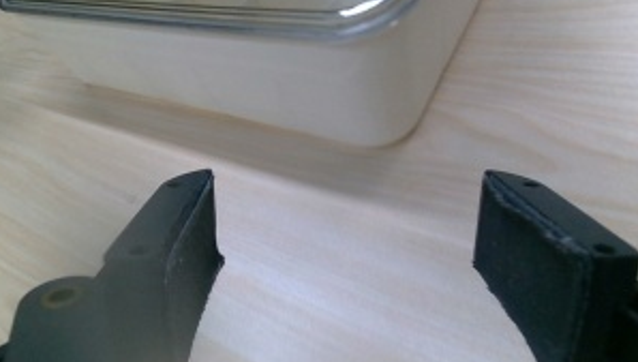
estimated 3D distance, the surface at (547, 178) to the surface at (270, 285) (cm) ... 13.0
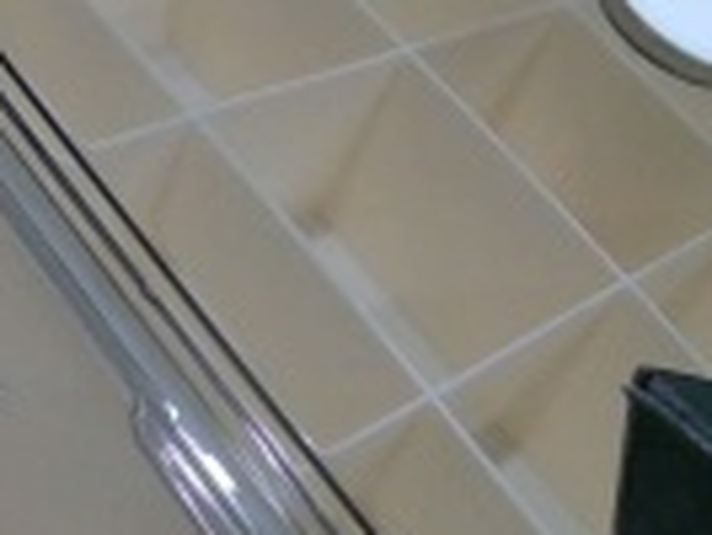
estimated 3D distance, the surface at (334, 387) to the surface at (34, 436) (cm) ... 5.6
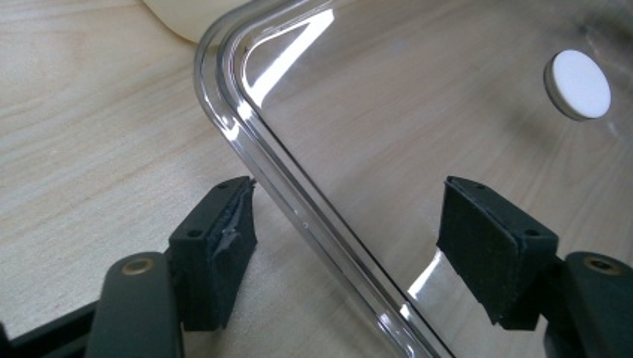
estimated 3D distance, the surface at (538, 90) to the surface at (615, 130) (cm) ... 6.3
